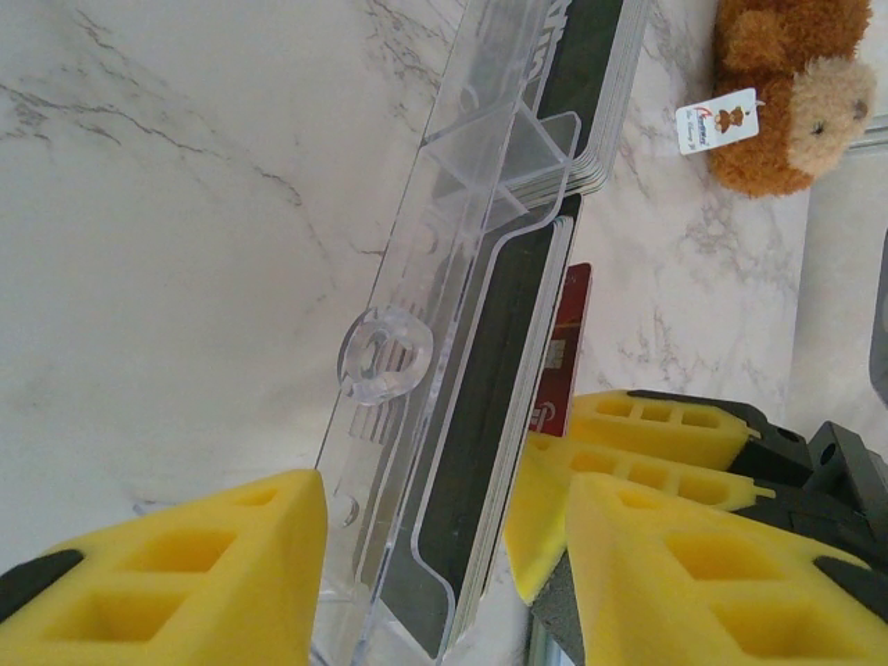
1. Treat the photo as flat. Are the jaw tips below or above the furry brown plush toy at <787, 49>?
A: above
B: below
B: below
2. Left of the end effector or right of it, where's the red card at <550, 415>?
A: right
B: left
A: right
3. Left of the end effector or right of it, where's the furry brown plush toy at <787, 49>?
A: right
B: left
A: right
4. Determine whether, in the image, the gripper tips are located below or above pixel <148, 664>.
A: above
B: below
A: above
